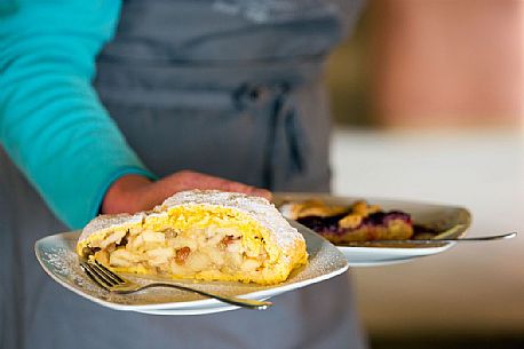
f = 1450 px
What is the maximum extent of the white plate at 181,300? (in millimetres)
186 millimetres

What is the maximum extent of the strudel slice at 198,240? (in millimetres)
151 millimetres

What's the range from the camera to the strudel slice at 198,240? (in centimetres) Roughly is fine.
98 centimetres

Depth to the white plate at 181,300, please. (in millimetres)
887 millimetres

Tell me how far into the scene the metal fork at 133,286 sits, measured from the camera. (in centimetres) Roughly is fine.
93 centimetres

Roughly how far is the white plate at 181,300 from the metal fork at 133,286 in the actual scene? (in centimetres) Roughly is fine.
5 centimetres

